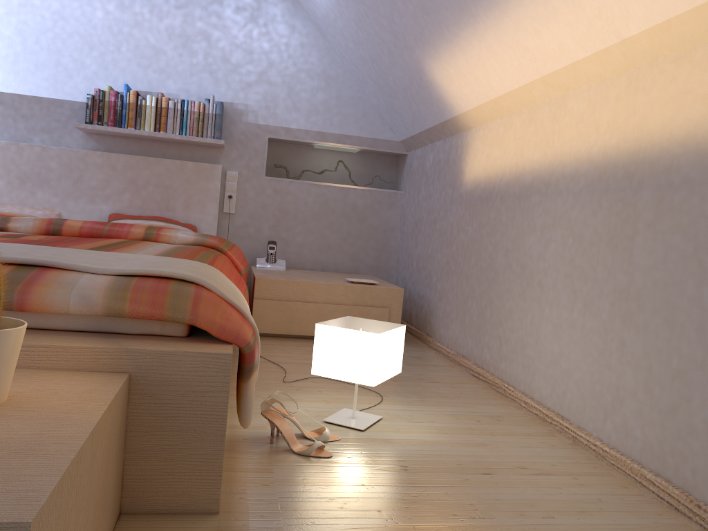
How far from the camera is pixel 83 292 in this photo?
135cm

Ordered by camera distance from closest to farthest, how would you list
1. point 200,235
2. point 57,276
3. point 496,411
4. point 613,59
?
point 57,276 → point 613,59 → point 496,411 → point 200,235

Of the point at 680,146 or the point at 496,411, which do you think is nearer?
the point at 680,146

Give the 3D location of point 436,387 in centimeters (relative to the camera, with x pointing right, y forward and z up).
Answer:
(36, 265, -53)

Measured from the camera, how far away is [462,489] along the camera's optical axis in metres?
1.60

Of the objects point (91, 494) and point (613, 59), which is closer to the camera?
point (91, 494)

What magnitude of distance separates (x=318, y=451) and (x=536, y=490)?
60cm

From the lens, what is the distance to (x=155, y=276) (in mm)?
1509

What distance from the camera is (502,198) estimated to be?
9.28 ft

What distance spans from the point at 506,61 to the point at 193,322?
1.81 meters

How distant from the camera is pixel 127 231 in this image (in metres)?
3.09

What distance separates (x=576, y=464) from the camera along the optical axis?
6.09ft

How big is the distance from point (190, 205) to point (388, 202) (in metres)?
1.40

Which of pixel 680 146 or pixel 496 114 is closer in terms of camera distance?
pixel 680 146

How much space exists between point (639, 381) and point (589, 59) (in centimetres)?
109

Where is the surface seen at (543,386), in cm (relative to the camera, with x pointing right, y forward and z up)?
(72, 234, -46)

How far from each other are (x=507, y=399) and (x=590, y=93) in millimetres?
1244

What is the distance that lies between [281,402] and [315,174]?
9.93ft

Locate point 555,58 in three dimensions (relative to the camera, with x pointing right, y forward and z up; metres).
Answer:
(0.74, 2.25, 0.76)

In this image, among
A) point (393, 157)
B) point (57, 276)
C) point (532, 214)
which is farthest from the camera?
point (393, 157)

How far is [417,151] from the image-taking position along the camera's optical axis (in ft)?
13.9

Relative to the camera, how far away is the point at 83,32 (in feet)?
13.1

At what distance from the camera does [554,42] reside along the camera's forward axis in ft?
7.20
